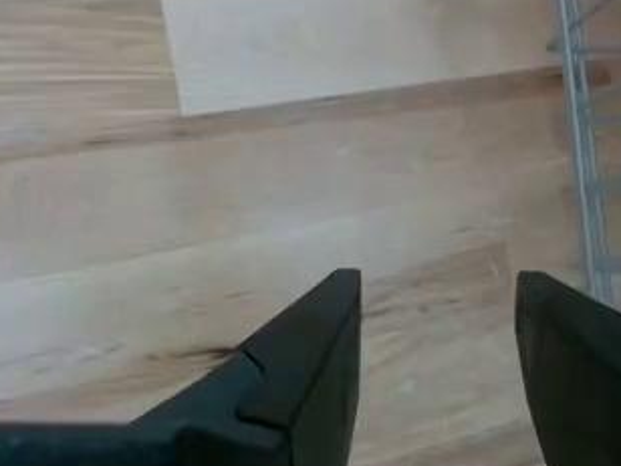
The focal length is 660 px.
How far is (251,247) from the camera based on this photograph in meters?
0.23

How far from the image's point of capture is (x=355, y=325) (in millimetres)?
96

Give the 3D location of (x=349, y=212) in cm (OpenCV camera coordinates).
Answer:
(1.5, -0.8, 23.8)

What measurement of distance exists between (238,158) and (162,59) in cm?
4.3

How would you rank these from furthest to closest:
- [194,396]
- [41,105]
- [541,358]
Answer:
1. [41,105]
2. [541,358]
3. [194,396]

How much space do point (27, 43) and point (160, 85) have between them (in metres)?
0.04

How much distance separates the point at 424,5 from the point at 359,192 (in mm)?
79

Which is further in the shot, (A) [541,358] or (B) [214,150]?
(B) [214,150]

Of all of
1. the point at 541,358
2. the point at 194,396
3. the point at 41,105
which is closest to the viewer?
the point at 194,396

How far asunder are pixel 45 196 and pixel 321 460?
173 millimetres

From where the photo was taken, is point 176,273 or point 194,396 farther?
point 176,273

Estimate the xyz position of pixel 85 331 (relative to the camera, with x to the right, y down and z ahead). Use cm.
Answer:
(-7.2, 3.1, 22.0)

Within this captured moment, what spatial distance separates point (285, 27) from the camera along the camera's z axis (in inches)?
9.30

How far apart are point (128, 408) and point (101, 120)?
0.10 m

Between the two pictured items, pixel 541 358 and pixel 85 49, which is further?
pixel 85 49

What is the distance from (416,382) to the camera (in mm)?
239

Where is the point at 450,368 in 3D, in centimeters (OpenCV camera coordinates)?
(5.2, 5.0, 24.2)

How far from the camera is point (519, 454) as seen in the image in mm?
246

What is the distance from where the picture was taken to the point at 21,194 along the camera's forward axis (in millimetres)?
219

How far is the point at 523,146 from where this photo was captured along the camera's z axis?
9.91 inches

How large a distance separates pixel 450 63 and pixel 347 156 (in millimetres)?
56

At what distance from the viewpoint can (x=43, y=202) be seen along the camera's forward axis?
220 mm

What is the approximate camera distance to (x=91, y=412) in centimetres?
22.0
